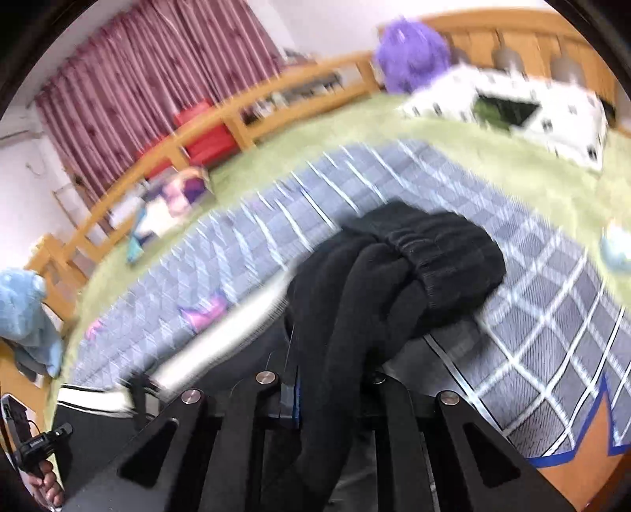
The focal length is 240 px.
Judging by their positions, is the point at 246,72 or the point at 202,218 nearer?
the point at 202,218

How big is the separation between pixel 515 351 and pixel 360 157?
33.7 centimetres

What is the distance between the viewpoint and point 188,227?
0.583m

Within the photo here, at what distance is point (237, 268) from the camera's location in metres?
0.338

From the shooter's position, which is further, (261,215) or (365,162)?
(261,215)

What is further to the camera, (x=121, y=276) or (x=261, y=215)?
(x=121, y=276)

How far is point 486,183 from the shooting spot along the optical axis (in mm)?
246

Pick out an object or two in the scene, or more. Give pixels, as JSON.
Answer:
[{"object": "gathered elastic waistband", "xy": [438, 252]}, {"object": "blue plush", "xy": [24, 311]}, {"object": "white dotted box", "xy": [509, 110]}, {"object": "purple plush", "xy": [410, 51]}, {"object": "pants", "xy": [355, 284]}, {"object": "green bedspread", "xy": [454, 158]}]

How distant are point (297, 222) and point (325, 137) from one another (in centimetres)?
47.6

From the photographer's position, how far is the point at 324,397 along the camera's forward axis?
0.241ft

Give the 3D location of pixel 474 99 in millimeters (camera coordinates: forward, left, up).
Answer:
(417, -400, 437)

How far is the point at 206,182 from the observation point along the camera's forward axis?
2.245ft

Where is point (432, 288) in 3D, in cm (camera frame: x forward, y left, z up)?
(10.7, -5.3, -1.0)

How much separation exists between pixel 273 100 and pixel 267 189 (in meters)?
1.406

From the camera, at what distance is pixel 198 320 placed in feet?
0.972

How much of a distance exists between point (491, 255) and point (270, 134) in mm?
998

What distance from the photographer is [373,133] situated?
1.856 ft

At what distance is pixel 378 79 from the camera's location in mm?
875
